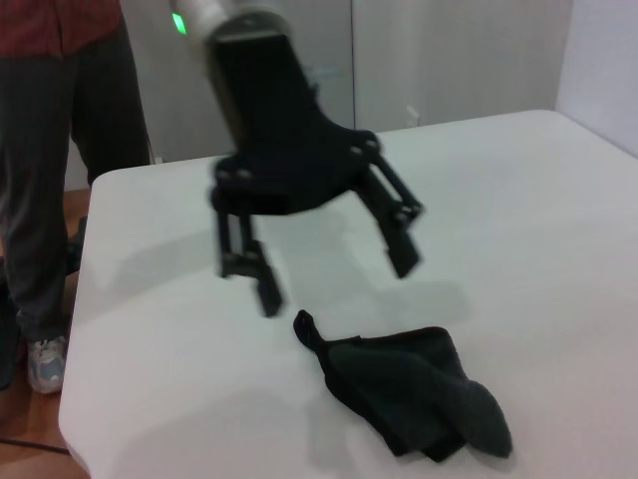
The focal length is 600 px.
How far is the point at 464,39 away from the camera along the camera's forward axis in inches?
49.91

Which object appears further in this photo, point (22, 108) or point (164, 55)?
point (164, 55)

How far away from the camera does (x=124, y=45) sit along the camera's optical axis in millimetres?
1216

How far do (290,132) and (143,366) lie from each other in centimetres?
20.8

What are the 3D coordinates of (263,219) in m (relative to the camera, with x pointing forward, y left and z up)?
(0.581, 0.060, 0.022)

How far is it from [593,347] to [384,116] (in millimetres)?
1358

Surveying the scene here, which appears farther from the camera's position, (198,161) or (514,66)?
(514,66)

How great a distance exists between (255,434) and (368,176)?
0.17 metres

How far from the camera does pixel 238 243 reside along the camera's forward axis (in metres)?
0.32

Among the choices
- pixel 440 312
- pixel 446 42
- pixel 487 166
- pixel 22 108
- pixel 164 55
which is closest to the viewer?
pixel 440 312

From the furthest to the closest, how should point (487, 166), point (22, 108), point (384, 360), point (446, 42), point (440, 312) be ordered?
point (446, 42) → point (22, 108) → point (487, 166) → point (440, 312) → point (384, 360)

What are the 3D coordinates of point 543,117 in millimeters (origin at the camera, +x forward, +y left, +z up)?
(754, -270, 154)

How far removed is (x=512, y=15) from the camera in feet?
3.64

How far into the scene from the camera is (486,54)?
120.4cm

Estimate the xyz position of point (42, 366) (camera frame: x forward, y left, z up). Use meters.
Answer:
(1.315, 0.610, -0.270)

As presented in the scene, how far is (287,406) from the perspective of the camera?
38.7cm

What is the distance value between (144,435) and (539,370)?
10.15 inches

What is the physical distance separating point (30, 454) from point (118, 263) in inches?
35.69

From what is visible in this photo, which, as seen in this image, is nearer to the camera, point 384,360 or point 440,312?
point 384,360

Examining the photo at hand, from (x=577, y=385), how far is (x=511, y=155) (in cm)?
34.0

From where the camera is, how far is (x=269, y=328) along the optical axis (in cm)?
45.1

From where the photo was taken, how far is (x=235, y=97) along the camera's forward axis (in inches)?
12.25

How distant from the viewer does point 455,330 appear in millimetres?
440
